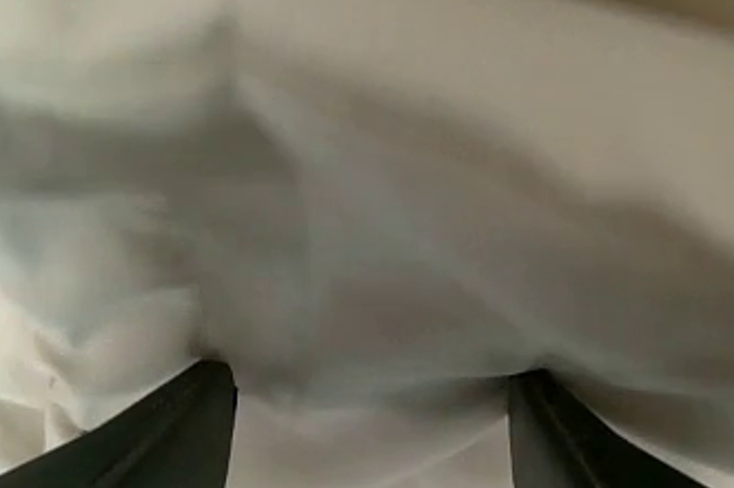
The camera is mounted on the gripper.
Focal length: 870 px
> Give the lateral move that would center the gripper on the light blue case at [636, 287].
There isn't a light blue case in this view.
